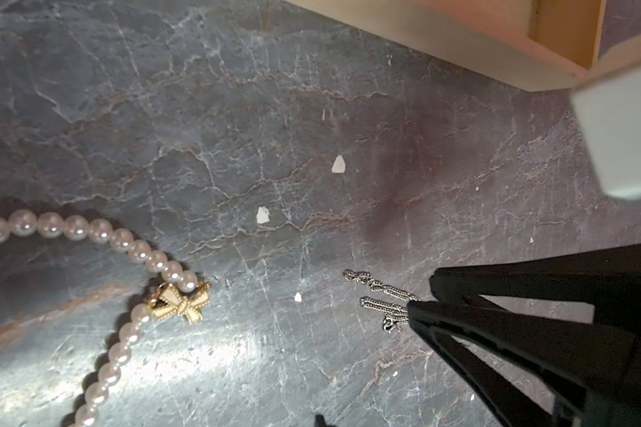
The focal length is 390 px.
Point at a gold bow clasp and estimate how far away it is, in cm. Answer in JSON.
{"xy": [181, 302], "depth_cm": 14.9}
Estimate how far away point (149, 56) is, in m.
0.137
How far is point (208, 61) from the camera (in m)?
0.149
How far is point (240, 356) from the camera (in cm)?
17.5
